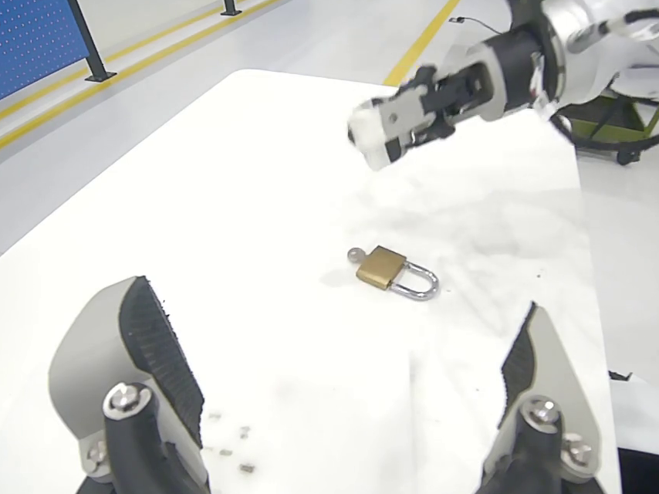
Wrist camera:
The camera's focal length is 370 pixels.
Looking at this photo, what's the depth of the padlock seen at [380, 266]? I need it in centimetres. 35.5 cm
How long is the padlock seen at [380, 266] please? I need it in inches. 3.8 in
